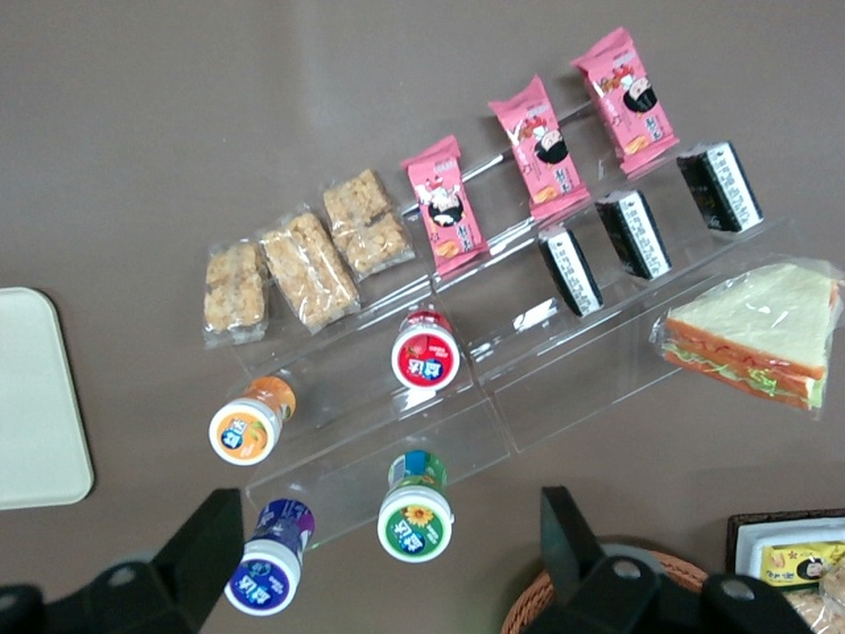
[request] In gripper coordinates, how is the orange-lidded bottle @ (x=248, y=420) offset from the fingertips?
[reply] left 0.141 m; down 0.066 m; forward 0.259 m
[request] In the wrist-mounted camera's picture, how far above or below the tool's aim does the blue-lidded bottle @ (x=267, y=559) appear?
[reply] down 0.155 m
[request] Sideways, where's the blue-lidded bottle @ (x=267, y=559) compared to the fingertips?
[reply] left 0.112 m
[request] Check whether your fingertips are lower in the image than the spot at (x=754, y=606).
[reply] no
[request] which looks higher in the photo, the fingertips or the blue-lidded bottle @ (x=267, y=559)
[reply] the fingertips
